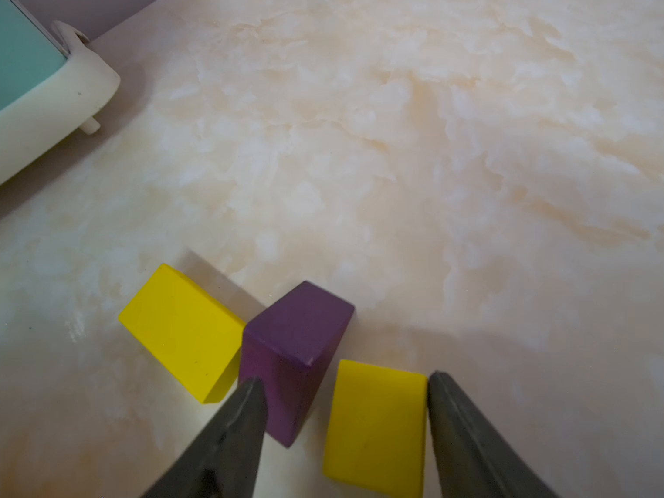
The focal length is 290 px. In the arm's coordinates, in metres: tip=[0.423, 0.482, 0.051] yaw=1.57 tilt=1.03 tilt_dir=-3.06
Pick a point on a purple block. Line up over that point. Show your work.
Purple block: pixel (296, 346)
Spot straight below the gripper: (347, 393)
Offset right in the image ≈ -0.019 m
Offset up in the image ≈ 0.014 m
Image right, in the arm's axes = (cos(yaw), sin(yaw)) = (cos(1.57), sin(1.57)) = (0.001, 1.000)
Image up, in the arm's axes = (-sin(yaw), cos(yaw)) = (-1.000, 0.001)
Move = offset right × image right + offset up × image up = -0.019 × (0.001, 1.000) + 0.014 × (-1.000, 0.001) = (-0.014, -0.019) m
New position = tip + move = (0.423, 0.482) + (-0.014, -0.019) = (0.409, 0.463) m
Distance to move = √((-0.014)² + (-0.019)²) = 0.024 m
Lined up before the move (within 0.02 m)? 0.024 ≥ 0.02, so no
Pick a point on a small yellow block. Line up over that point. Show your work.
Small yellow block: pixel (375, 423)
Spot straight below the gripper: (347, 393)
Offset right in the image ≈ 0.009 m
Offset up in the image ≈ -0.008 m
Image right, in the arm's axes = (cos(yaw), sin(yaw)) = (cos(1.57), sin(1.57)) = (0.001, 1.000)
Image up, in the arm's axes = (-sin(yaw), cos(yaw)) = (-1.000, 0.001)
Move = offset right × image right + offset up × image up = 0.009 × (0.001, 1.000) + (-0.008) × (-1.000, 0.001) = (0.008, 0.009) m
New position = tip + move = (0.423, 0.482) + (0.008, 0.009) = (0.431, 0.491) m
Distance to move = √(0.008² + 0.009²) = 0.012 m
Lined up before the move (within 0.02 m)? 0.012 < 0.02, so yes
